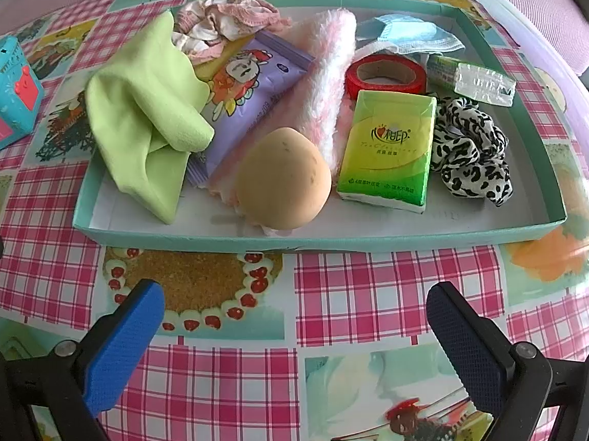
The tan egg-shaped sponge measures 5.1 centimetres across.
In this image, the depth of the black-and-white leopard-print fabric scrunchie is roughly 16.4 centimetres.
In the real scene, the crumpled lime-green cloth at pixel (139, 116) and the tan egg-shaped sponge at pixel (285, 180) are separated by 8.9 centimetres, point to point.
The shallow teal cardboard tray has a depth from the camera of 19.0 centimetres.
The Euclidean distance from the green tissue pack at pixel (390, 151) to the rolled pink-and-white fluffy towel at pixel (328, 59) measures 6.7 centimetres.
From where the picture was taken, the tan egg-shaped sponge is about 15.8 centimetres away.
